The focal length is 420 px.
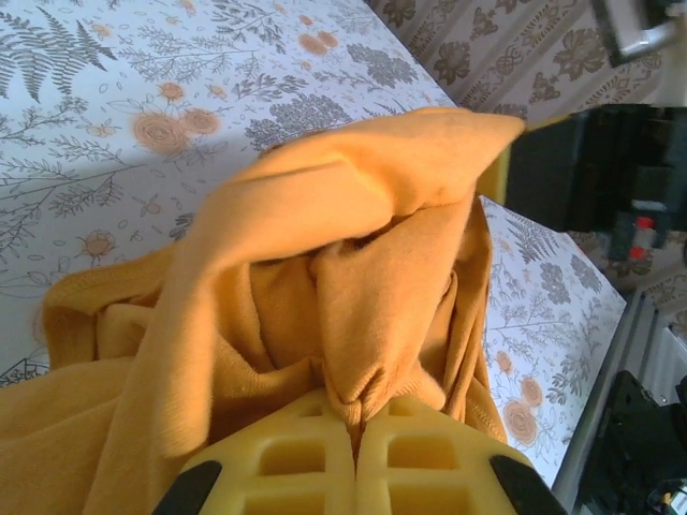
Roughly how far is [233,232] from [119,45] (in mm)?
388

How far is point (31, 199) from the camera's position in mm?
263

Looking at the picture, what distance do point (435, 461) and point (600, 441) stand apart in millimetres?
428

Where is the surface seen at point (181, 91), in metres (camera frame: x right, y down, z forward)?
(-0.150, -0.152, 0.378)

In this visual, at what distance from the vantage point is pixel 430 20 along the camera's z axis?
69.7 cm

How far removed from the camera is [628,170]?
0.19m

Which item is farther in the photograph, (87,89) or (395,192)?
(87,89)

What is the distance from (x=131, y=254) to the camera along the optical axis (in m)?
0.28

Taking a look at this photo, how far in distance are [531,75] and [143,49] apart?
1.764ft

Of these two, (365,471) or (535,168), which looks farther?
(535,168)

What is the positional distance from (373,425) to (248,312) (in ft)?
0.12

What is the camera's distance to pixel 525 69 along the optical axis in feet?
2.08

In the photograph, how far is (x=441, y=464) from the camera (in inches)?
2.82

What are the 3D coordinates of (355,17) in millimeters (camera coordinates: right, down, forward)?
(13, -374, 646)

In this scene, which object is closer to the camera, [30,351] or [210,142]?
[30,351]

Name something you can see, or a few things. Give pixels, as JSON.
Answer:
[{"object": "inside-out t-shirt", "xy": [321, 247]}]

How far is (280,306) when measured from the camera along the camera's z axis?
94mm

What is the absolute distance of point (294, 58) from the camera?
0.50m
